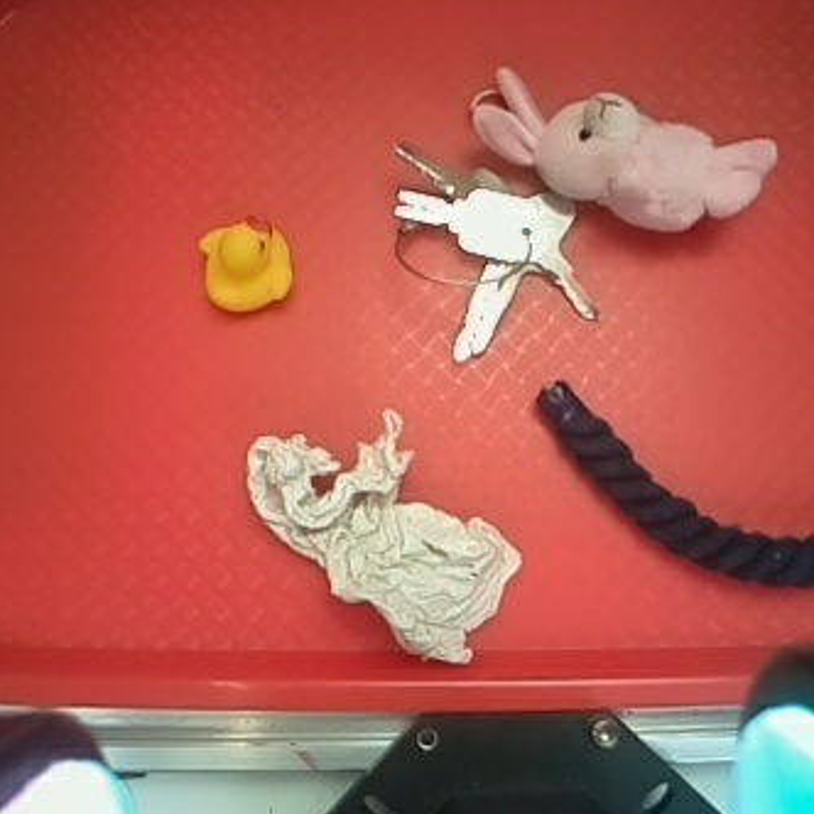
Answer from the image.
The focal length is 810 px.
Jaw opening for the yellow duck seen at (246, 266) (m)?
0.032 m
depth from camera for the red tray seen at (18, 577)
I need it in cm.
28.2 cm
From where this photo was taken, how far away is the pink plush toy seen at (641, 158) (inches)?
10.8 in
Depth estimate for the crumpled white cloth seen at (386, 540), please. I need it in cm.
27.1 cm
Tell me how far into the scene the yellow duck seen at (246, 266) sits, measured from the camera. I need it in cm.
28.2 cm
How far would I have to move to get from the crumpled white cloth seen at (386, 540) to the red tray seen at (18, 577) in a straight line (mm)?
133 mm
